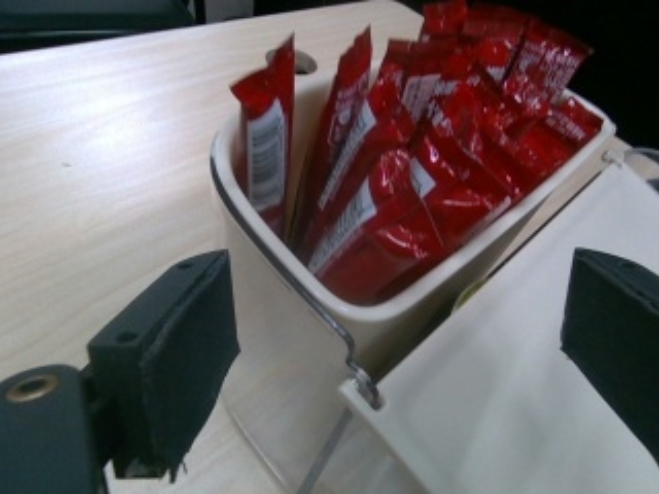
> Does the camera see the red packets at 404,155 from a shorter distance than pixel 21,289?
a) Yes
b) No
a)
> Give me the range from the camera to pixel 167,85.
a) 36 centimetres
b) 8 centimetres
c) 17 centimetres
a)
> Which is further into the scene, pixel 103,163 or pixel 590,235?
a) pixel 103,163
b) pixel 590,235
a)
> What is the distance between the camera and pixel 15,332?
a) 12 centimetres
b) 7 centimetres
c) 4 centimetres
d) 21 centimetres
d)
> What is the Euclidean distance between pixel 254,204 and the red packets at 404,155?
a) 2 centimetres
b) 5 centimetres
b)
